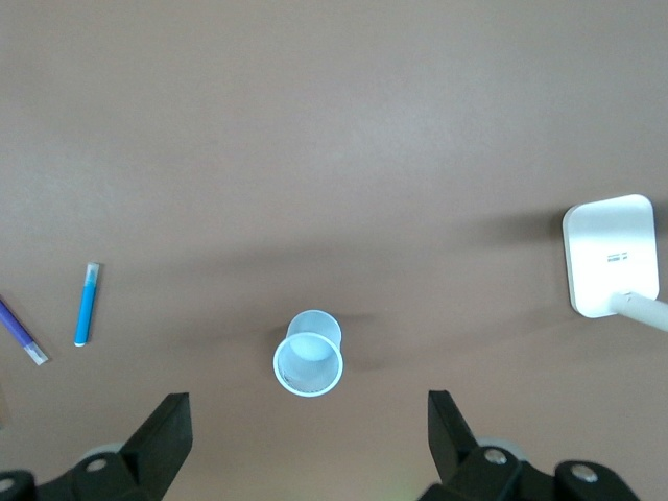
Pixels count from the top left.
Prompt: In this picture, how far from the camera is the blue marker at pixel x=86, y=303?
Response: 602 mm

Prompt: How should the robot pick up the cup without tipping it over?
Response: Grip gently by its sides

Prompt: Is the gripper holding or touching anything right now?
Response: No, its fingers are open and don't appear to be holding anything.

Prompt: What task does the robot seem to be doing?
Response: It may be about to pick up or move items on the surface, but the exact task isn't clear.

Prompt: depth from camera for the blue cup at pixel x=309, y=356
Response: 609 mm

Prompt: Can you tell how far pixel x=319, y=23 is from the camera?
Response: 538 mm

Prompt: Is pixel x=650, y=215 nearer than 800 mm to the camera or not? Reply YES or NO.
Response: YES

